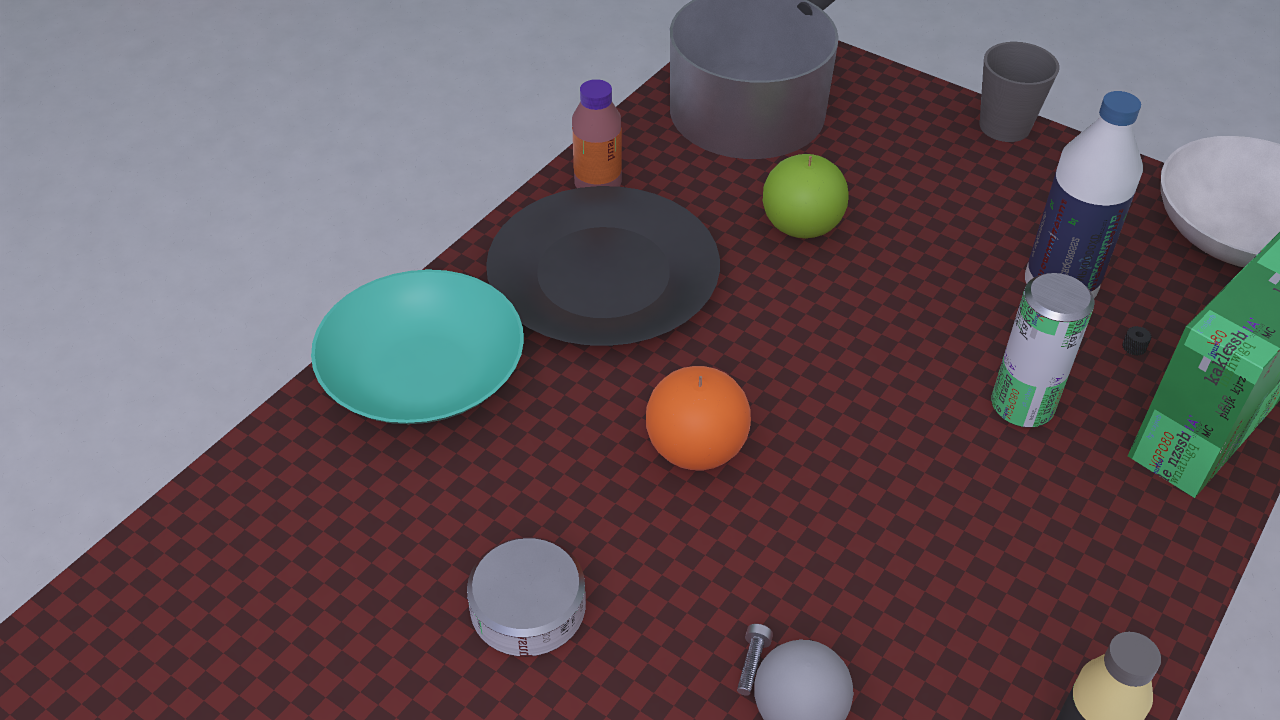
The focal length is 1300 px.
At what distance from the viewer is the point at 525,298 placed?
1.171m

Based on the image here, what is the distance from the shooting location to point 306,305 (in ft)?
7.593

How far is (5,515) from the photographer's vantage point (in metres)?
2.000

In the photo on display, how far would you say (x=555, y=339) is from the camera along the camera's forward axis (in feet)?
3.780

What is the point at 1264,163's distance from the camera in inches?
50.37

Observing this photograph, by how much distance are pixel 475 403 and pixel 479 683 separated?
0.767ft

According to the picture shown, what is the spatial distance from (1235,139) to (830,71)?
0.400 meters

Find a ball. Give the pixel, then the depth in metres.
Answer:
(803, 683), 0.853 metres

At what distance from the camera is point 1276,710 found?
5.881 ft

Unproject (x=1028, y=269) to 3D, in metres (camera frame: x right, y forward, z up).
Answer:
(0.357, 1.199, 0.083)

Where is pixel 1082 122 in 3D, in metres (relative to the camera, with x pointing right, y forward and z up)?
(0.915, 2.694, 0.491)

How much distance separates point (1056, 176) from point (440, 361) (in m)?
0.554

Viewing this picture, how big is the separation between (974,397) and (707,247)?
280 mm

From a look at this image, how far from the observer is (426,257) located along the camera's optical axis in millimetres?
2402

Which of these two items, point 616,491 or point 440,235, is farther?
point 440,235

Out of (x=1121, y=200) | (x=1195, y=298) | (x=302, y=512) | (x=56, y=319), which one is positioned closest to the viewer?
(x=302, y=512)

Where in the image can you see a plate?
(604, 265)

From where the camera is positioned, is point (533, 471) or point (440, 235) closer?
point (533, 471)

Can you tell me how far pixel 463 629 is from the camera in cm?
95.2
